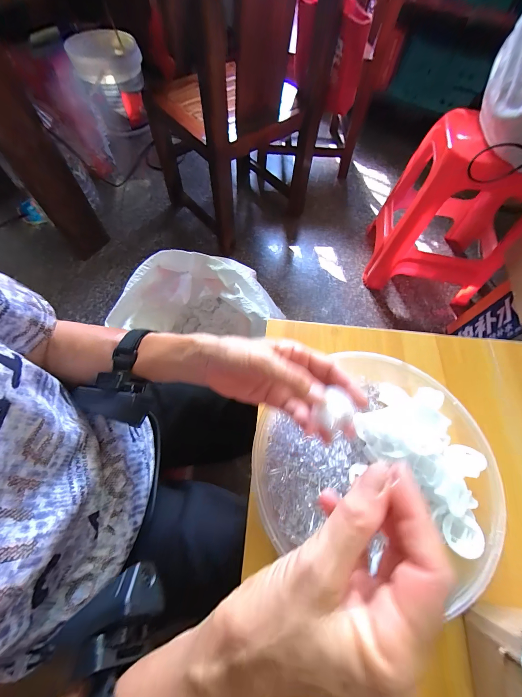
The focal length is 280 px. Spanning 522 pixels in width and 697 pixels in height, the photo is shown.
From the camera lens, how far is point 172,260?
0.605 meters

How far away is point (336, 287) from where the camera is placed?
1.058 m

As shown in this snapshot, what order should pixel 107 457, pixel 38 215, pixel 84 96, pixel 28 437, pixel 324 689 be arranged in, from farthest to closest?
pixel 84 96 > pixel 38 215 > pixel 107 457 > pixel 28 437 > pixel 324 689

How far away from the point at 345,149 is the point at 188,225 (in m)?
0.786

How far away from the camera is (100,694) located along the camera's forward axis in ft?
0.527

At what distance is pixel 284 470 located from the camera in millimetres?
275

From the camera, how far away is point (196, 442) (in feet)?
1.595

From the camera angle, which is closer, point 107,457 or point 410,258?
point 107,457

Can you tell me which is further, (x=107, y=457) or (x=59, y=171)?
(x=59, y=171)

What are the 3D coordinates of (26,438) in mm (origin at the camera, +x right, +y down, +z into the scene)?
(-172, 66, 203)

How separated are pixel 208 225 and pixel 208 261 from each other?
2.022 ft

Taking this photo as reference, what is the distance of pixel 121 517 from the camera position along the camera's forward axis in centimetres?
30.9

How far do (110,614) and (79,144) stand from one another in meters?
1.570

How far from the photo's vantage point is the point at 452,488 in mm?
252

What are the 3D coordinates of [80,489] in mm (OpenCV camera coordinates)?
(-165, 129, 254)

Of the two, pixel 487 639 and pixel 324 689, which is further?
pixel 487 639

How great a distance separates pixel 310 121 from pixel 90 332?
1.279 metres

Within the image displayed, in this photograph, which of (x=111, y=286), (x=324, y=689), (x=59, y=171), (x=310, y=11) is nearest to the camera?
(x=324, y=689)

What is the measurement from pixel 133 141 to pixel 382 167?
120.1cm

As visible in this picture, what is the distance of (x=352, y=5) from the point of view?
62.8 cm

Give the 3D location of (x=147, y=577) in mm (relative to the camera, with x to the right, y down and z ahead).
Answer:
(-81, 164, 199)

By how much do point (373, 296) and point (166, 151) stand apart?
2.999 ft

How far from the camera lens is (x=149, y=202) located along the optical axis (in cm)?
124.8
